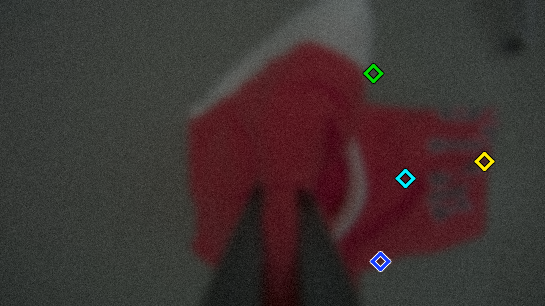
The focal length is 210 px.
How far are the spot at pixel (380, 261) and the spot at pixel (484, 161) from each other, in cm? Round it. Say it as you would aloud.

Thirteen centimetres

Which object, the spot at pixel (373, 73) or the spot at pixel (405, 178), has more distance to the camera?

The spot at pixel (373, 73)

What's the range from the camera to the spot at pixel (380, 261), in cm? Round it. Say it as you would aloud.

Twenty centimetres

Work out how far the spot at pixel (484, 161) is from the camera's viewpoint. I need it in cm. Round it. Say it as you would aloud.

Nineteen centimetres

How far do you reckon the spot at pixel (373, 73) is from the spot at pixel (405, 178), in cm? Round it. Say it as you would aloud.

Twelve centimetres

